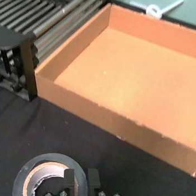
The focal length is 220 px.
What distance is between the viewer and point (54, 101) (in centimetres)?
26.0

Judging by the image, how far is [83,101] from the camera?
0.232 metres

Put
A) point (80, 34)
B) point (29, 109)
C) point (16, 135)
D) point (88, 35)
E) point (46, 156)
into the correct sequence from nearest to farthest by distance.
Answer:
point (46, 156) < point (16, 135) < point (29, 109) < point (80, 34) < point (88, 35)

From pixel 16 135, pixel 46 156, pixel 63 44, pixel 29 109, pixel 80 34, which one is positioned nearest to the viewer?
pixel 46 156

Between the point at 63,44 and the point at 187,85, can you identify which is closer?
the point at 63,44

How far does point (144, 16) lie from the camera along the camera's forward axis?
1.161 ft

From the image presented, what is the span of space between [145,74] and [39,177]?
208 mm

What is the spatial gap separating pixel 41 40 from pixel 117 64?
0.123 m

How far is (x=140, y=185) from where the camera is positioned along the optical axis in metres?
0.209

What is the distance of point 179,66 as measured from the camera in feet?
1.107

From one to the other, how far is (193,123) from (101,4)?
23.6 cm

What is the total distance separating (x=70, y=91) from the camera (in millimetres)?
232

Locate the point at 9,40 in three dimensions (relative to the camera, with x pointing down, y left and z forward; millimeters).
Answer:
(-53, 82, 197)

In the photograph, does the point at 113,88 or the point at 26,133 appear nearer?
the point at 26,133

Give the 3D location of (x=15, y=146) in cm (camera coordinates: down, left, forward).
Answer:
(5.1, 8.8, 22.1)

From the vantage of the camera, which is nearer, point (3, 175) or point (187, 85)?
point (3, 175)

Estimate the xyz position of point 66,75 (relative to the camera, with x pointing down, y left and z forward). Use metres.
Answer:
(-0.032, 0.044, 0.301)

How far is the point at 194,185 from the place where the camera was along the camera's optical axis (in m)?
0.215

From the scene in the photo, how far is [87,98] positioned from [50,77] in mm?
76

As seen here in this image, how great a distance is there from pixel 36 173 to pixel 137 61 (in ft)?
0.741

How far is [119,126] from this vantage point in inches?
9.04

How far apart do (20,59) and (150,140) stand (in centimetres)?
15.3

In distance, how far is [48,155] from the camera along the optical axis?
189 mm
